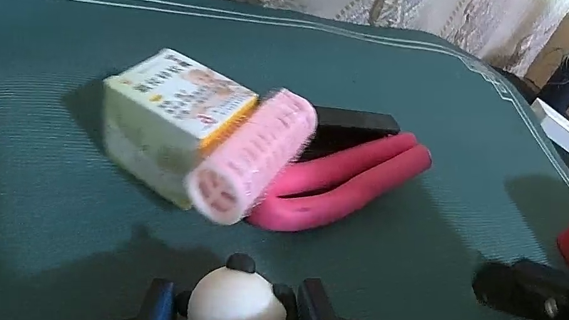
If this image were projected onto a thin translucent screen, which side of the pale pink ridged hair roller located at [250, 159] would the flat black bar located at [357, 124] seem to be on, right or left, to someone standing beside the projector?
right
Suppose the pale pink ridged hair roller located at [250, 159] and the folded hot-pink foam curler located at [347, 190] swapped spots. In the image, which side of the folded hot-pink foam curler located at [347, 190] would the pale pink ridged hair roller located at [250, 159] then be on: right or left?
right
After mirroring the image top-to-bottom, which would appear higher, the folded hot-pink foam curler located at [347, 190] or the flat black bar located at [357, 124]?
the folded hot-pink foam curler
